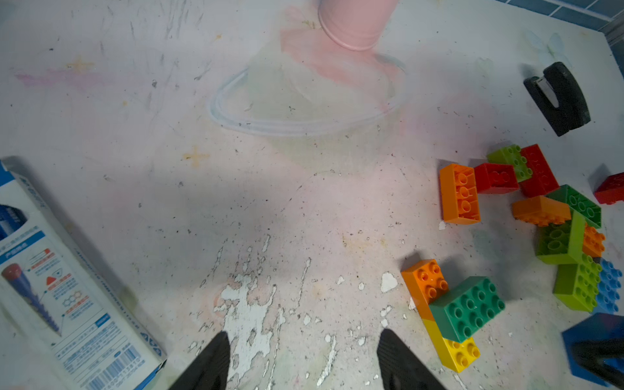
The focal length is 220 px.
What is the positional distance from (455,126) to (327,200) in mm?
226

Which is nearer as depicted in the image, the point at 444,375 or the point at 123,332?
the point at 123,332

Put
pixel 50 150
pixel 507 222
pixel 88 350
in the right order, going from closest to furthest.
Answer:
pixel 88 350 → pixel 50 150 → pixel 507 222

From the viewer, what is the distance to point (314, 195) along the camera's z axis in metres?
0.238

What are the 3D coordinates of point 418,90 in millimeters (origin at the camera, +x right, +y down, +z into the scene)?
(150, -137, 325)

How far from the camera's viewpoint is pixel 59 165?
0.186 meters

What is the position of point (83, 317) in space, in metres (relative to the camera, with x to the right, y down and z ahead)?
(-0.165, 0.082, 0.147)

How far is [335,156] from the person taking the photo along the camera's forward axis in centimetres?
25.8

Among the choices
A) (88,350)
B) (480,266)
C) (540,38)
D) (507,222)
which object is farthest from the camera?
(540,38)

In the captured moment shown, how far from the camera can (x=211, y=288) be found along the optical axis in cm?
18.8

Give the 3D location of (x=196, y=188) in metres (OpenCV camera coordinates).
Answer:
(-0.112, -0.006, 0.209)

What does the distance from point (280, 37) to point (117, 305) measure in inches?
12.36

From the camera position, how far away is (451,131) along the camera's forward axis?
0.319 m

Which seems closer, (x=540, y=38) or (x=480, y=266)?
(x=480, y=266)

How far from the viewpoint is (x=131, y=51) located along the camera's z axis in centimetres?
23.3

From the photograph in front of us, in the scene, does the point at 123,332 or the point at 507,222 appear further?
the point at 507,222

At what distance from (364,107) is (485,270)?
0.783ft

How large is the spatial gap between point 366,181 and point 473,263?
0.160 meters

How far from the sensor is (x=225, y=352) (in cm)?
8.1

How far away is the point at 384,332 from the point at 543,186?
1.179 feet

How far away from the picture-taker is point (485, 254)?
0.275 meters

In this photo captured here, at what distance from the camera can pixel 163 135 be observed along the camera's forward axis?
21.6cm

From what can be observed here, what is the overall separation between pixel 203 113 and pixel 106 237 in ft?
0.457
